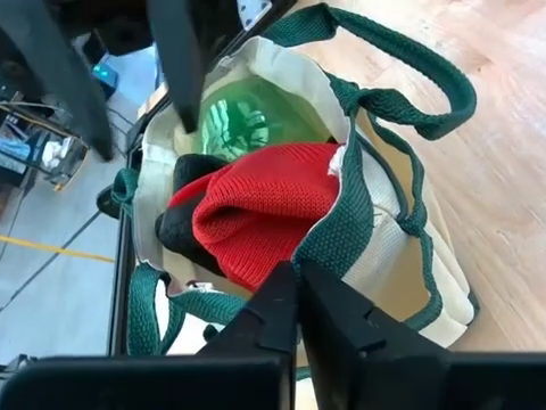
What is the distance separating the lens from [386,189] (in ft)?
0.42

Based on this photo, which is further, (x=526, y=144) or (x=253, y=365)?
(x=526, y=144)

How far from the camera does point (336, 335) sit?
69 millimetres

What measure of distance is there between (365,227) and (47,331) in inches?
128.84

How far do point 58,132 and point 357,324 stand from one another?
15.630 feet

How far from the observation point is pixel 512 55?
0.854 ft

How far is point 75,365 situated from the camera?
1.35 inches

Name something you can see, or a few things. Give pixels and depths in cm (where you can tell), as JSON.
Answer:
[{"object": "green spray bottle", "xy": [237, 120]}, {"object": "red glove", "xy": [261, 216], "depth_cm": 13.1}]

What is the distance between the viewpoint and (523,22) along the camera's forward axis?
265mm

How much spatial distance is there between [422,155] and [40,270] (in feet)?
12.91

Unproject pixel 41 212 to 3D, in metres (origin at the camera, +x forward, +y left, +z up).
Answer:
(4.227, 2.749, -0.087)

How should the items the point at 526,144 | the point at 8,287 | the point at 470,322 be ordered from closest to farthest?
the point at 470,322, the point at 526,144, the point at 8,287

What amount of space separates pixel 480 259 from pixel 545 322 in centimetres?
4.4

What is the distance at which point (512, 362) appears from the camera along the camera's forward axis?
0.115ft

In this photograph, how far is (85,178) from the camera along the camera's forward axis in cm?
370.5

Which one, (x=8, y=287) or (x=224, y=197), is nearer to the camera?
(x=224, y=197)

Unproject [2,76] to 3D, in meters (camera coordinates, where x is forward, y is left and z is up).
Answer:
(0.140, 0.106, 0.050)

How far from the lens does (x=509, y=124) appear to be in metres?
0.24
